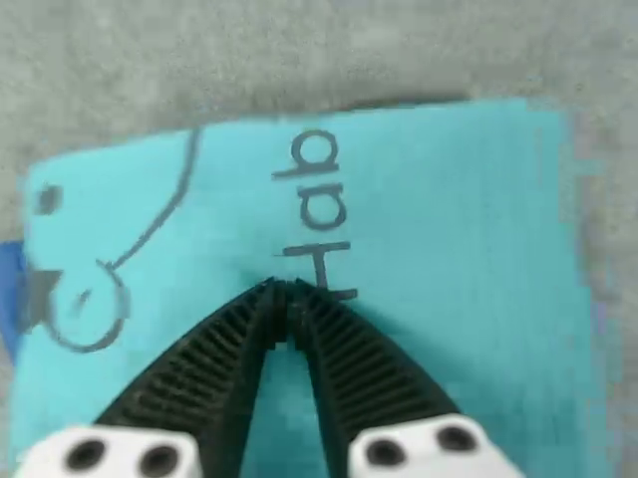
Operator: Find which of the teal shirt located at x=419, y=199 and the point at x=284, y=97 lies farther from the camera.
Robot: point at x=284, y=97
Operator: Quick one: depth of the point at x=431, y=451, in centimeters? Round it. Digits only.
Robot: 7
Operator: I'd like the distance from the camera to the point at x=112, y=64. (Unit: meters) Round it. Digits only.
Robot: 0.19
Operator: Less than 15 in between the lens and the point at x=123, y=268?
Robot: yes
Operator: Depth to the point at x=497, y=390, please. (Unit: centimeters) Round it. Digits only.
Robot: 14
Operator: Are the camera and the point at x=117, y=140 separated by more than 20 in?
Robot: no
